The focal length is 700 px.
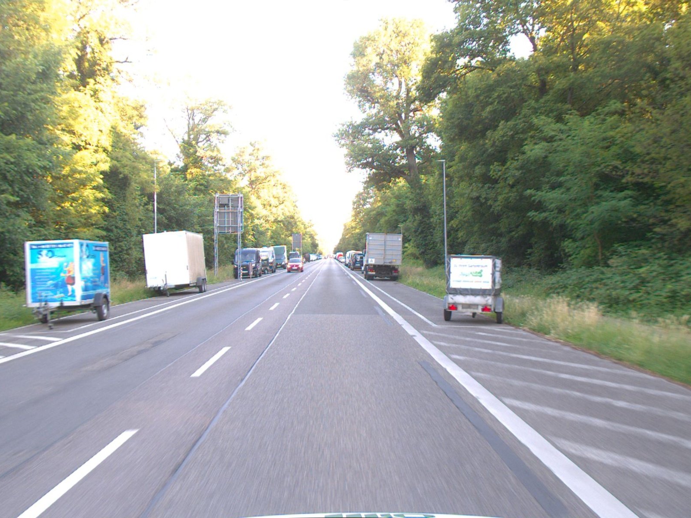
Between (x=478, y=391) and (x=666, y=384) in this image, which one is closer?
(x=478, y=391)

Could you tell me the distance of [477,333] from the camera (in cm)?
1499

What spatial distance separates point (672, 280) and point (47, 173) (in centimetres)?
2826

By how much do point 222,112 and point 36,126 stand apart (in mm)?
52471

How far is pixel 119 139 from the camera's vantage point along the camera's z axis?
4613 cm

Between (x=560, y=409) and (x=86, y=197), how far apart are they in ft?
114

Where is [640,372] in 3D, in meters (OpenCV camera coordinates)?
(4.23, 1.55, 10.02)

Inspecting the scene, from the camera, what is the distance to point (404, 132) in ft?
232

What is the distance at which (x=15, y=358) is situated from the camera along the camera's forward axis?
38.7 ft

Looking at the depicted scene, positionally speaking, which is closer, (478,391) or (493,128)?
(478,391)

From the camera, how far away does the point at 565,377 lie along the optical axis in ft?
31.1

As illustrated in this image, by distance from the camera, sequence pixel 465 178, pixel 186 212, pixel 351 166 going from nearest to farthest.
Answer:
pixel 465 178
pixel 186 212
pixel 351 166

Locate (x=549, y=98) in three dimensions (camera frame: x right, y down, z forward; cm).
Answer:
(916, -689, 3128)

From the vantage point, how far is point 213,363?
10.4 meters

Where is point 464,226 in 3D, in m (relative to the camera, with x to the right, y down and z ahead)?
(7.88, -2.02, 45.96)

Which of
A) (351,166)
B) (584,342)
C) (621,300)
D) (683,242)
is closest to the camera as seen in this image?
(584,342)

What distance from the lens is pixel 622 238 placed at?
26.3 meters

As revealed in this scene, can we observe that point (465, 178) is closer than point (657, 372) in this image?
No

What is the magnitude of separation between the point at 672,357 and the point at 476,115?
26.0 m

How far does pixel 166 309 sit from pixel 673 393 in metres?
17.3

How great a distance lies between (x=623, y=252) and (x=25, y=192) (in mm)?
24147

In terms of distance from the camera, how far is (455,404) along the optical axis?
7.51m

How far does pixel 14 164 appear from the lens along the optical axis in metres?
27.2
